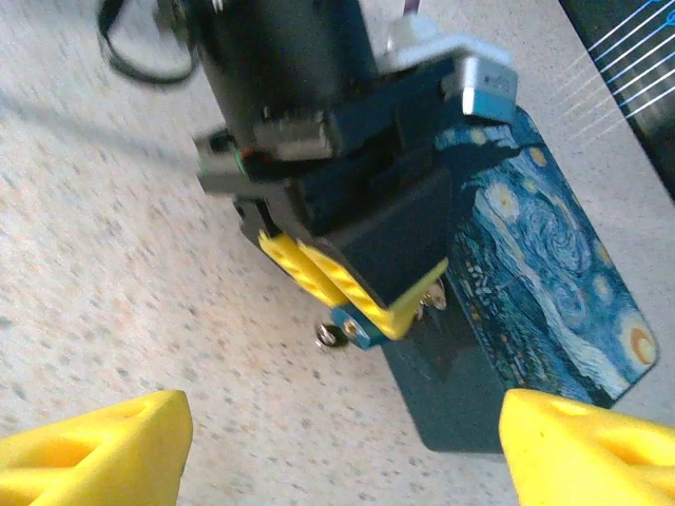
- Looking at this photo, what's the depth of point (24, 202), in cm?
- 18.4 cm or so.
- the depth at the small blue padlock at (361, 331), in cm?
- Approximately 17.1 cm.
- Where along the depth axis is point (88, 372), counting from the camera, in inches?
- Maybe 6.7 in.
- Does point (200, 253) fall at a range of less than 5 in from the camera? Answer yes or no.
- no
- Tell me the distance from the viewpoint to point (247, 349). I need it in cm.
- Estimated at 20.4 cm.
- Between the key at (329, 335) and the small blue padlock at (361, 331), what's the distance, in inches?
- That's roughly 2.3 in.
